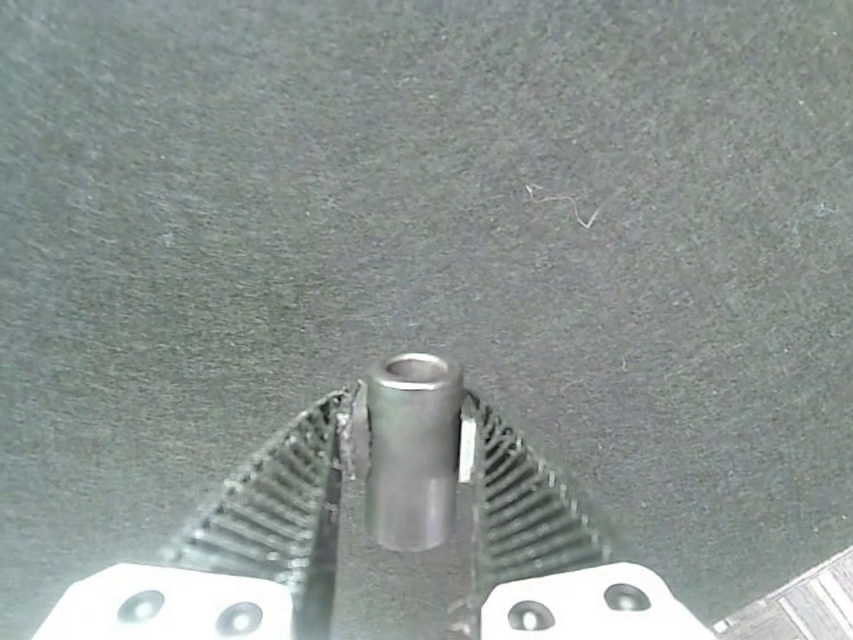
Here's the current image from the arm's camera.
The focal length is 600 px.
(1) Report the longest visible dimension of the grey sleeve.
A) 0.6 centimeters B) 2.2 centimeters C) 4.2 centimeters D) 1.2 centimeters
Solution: C)
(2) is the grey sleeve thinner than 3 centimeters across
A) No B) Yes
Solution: B)
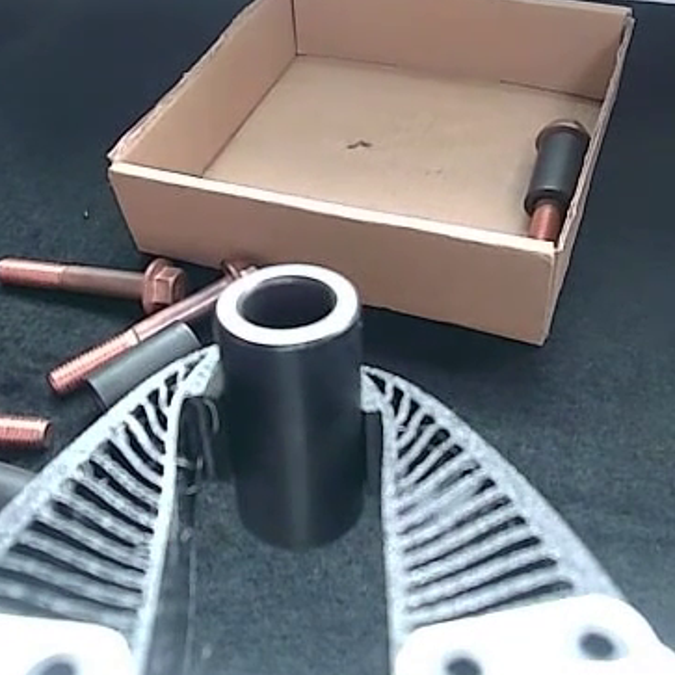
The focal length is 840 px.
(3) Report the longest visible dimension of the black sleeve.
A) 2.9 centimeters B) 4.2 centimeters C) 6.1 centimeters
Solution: B)
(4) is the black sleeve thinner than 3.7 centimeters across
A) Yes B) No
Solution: A)
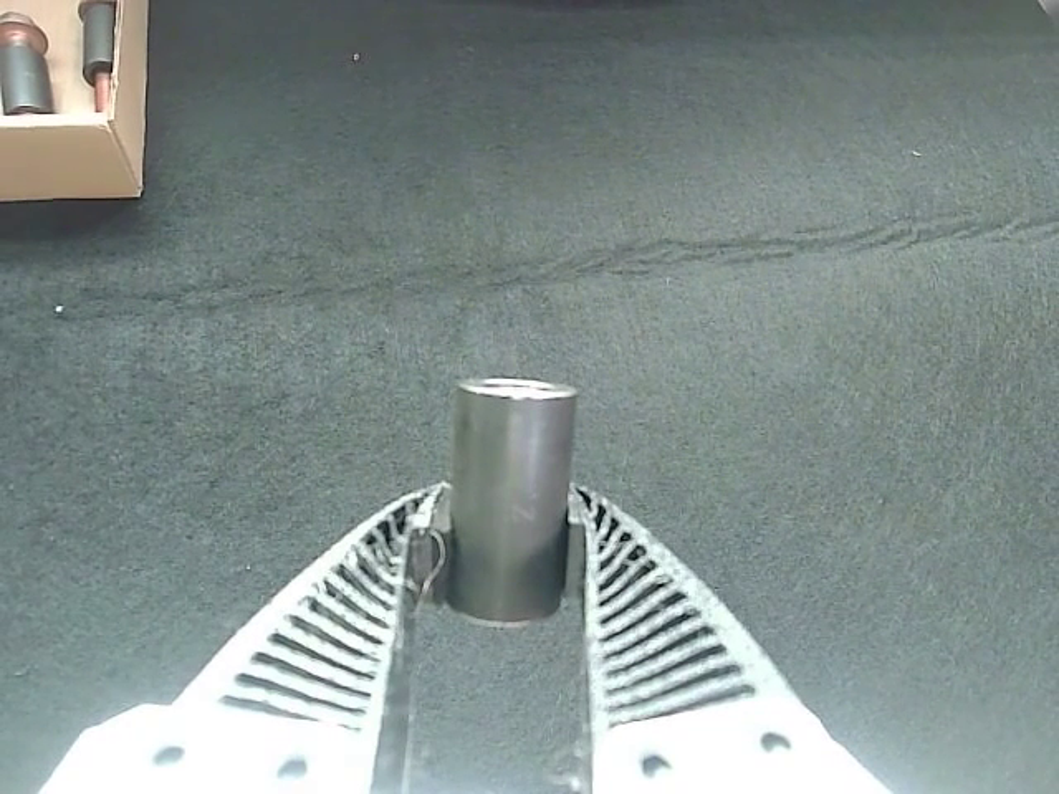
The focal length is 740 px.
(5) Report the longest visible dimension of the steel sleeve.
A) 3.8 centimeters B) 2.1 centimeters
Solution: A)
